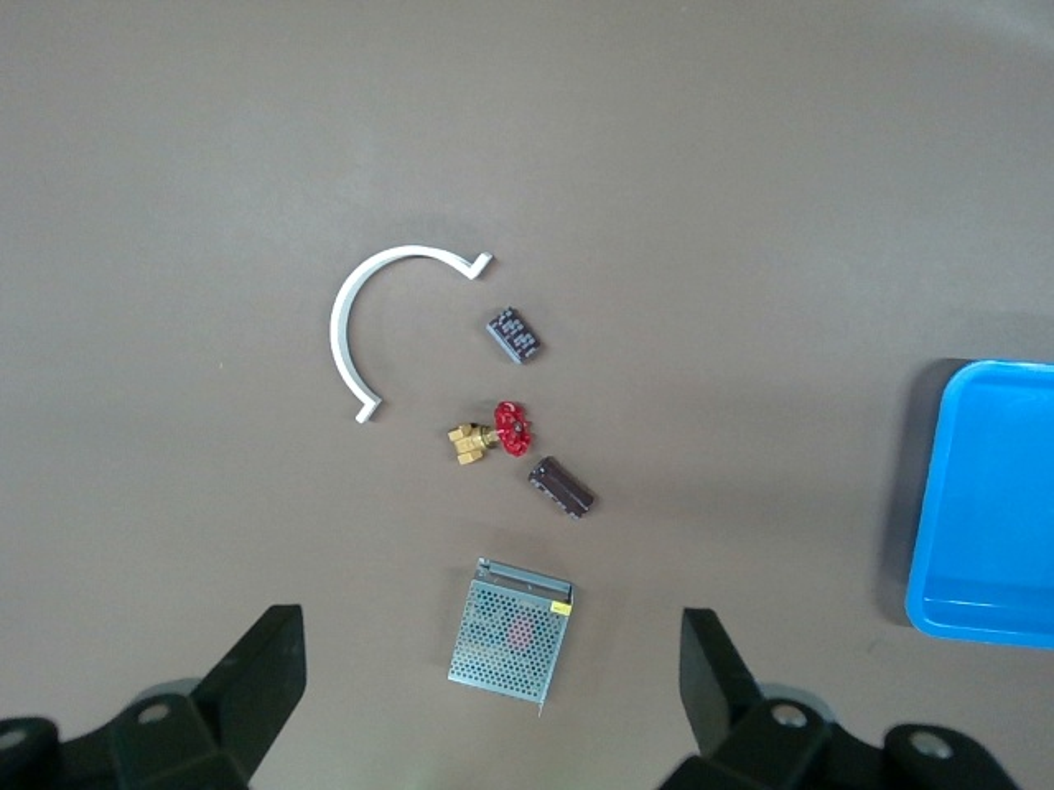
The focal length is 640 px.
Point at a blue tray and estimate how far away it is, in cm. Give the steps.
Position in the image: (982, 568)
Edges: (979, 362), (979, 641)
Apparent span = 641 - 362 = 279 px
True span ≈ 26.2 cm
Depth = focal length × true span / apparent span = 640 × 26.2 / 279 = 60.1 cm
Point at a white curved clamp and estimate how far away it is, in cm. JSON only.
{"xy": [341, 308], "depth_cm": 59.4}
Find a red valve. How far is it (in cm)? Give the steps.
Position in the image: (511, 420)
Edges: (501, 402), (523, 453)
Apparent span = √((523 - 501)² + (453 - 402)²) = 56 px
True span ≈ 5.1 cm
Depth = focal length × true span / apparent span = 640 × 5.1 / 56 = 58.3 cm
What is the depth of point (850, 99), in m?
0.559
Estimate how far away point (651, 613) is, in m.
0.642
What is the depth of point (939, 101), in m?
0.555
